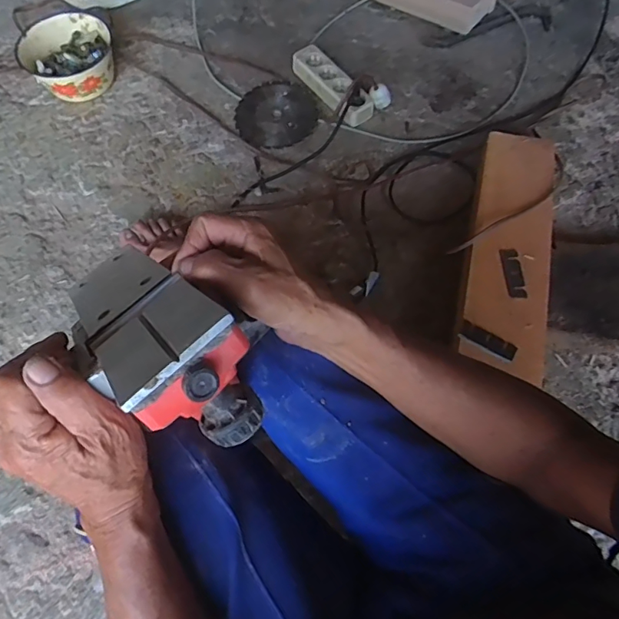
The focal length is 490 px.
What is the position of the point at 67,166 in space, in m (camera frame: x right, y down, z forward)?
(-0.472, -0.279, 0.951)

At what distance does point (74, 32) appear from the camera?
1.004 m

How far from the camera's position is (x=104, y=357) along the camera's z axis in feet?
1.020

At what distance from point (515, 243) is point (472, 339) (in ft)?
0.609

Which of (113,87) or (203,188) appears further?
(113,87)

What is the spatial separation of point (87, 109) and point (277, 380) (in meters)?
0.881

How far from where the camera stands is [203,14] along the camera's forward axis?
3.631 feet

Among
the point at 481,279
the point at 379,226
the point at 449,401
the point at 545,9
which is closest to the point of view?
the point at 449,401

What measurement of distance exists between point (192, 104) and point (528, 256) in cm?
71.2

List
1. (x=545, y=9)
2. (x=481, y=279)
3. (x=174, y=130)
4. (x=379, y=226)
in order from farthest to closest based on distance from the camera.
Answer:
1. (x=545, y=9)
2. (x=174, y=130)
3. (x=379, y=226)
4. (x=481, y=279)

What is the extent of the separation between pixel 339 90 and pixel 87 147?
1.668ft

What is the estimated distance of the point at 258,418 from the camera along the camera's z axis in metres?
0.331

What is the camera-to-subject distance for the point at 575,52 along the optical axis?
101.3cm

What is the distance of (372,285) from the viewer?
82.0 centimetres

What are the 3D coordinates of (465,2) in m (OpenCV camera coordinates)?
(0.329, -0.646, 1.029)

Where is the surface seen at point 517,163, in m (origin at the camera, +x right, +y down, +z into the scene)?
(0.356, -0.251, 0.838)

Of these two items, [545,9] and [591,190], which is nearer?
[591,190]

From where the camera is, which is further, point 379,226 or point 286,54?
point 286,54

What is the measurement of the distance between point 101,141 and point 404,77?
63.0 cm

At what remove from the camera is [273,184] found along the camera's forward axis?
914mm

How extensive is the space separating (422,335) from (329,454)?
44.3 centimetres

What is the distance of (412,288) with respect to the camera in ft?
2.707

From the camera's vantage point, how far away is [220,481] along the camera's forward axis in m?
0.394
